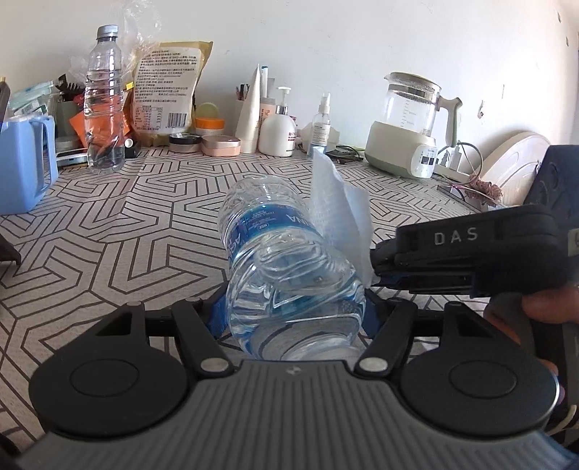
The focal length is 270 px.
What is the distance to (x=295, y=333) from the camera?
9.9 cm

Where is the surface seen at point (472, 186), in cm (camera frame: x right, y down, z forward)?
(49.4, -10.8, 61.5)

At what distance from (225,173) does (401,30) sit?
70.4 centimetres

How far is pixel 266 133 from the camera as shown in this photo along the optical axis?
51.7 cm

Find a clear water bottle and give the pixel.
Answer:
(285, 260)

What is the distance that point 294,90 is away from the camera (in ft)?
2.111

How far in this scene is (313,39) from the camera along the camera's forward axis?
0.583m

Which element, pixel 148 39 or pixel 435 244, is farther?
pixel 148 39

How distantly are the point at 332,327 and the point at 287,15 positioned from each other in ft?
2.368

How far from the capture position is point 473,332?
0.233 feet

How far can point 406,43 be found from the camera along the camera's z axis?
63.5cm

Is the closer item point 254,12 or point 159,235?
point 159,235

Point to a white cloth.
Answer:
(344, 209)

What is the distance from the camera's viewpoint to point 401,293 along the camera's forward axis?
0.202m

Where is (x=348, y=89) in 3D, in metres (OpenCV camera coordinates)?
(0.155, -0.377, 0.672)

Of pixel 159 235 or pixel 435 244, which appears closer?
pixel 435 244

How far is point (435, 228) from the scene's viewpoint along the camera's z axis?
109 millimetres

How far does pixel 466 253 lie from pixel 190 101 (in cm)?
53.2

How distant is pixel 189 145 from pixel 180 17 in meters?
0.364
